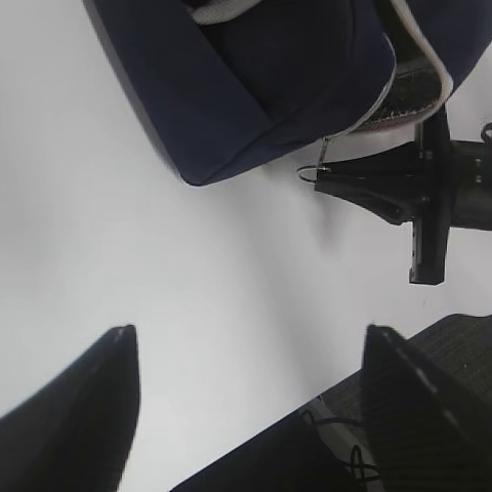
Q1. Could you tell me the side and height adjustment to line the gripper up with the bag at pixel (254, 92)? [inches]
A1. 0.3 inches right and 1.6 inches up

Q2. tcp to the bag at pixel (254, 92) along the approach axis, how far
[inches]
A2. 8.2 inches

